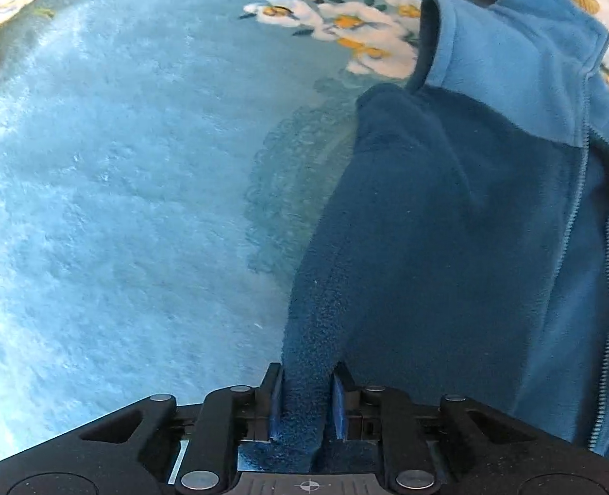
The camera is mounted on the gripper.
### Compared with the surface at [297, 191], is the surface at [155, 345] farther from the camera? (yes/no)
no

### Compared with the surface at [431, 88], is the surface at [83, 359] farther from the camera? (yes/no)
no

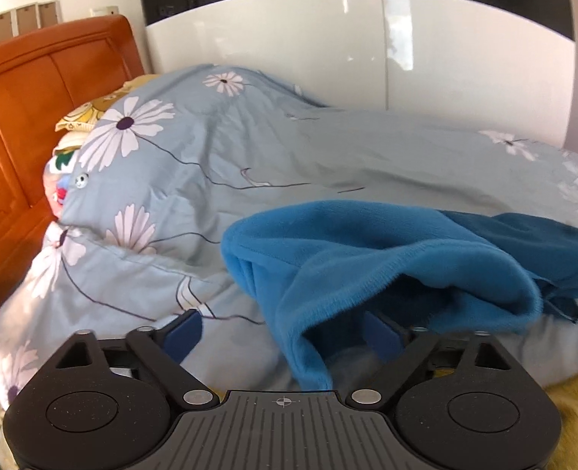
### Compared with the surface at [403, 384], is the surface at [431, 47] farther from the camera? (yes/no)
yes

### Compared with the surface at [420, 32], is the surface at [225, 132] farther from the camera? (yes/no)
no

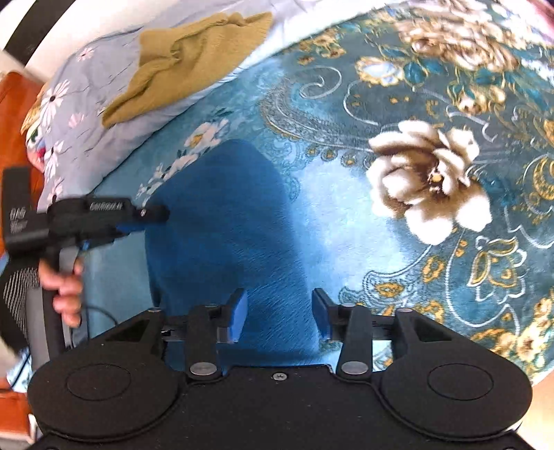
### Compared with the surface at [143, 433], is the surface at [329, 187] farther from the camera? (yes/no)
yes

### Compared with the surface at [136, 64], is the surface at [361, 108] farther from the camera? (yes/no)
no

